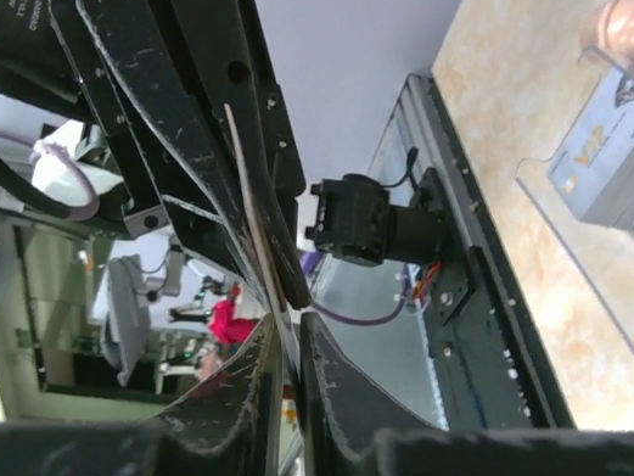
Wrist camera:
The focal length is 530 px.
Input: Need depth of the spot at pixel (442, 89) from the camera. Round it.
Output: The spot at pixel (442, 89) sits 0.68 m from the camera.
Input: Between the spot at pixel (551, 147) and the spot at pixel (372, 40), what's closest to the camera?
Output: Comparing the spot at pixel (551, 147) with the spot at pixel (372, 40), the nearer to the camera is the spot at pixel (551, 147).
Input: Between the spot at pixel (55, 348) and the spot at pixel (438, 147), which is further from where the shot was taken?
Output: Depth comparison of the spot at pixel (438, 147) and the spot at pixel (55, 348): the farther is the spot at pixel (55, 348).
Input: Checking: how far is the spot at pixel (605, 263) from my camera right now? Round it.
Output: From the viewpoint of this photo, the spot at pixel (605, 263) is 0.36 m away.
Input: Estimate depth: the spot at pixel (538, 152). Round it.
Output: The depth at the spot at pixel (538, 152) is 0.45 m.
